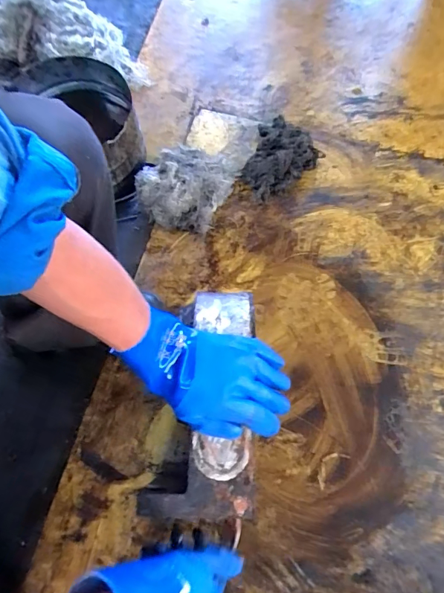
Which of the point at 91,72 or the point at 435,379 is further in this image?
the point at 91,72

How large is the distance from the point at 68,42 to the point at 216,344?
2.798 feet

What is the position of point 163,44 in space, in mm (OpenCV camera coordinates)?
(-143, -611, 1058)

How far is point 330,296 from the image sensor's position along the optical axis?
834 millimetres

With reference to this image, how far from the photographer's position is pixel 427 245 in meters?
0.871

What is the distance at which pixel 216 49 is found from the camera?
1.082m

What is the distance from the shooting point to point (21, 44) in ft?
3.347

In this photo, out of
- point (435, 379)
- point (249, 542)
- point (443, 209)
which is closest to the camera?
point (249, 542)

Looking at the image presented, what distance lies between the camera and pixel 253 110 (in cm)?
99.8

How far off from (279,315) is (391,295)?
222 millimetres

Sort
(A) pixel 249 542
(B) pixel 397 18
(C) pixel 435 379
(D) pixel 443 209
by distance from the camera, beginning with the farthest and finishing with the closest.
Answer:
1. (B) pixel 397 18
2. (D) pixel 443 209
3. (C) pixel 435 379
4. (A) pixel 249 542

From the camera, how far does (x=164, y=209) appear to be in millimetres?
855

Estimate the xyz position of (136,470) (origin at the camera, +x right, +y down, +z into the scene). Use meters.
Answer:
(-0.144, 0.292, 0.714)

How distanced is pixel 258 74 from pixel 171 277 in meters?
0.555

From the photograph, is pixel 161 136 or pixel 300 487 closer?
pixel 300 487

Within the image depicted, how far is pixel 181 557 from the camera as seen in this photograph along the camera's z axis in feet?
1.569

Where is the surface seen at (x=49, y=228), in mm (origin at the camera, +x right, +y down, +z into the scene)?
(-117, -46, 292)

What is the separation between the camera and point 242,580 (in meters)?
0.655

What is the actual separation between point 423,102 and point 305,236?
17.53 inches

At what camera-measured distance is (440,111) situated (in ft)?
3.205

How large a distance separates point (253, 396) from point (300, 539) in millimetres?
322

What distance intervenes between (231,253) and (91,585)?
0.602m

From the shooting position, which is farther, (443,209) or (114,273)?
(443,209)
